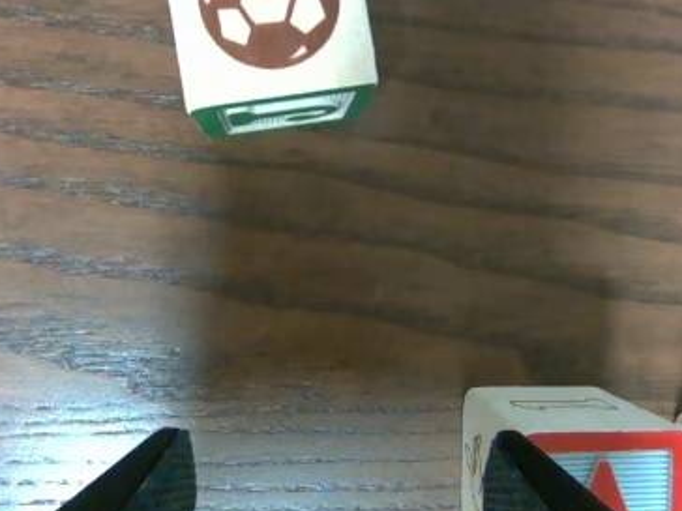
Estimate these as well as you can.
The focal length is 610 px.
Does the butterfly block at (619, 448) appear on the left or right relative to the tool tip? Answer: Right.
